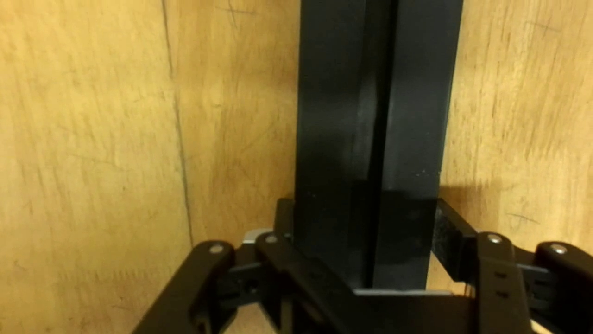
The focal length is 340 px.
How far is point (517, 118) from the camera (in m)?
0.157
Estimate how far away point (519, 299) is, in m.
0.085
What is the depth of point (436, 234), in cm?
15.3
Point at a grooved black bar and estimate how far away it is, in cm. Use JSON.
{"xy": [427, 17], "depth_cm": 14.1}
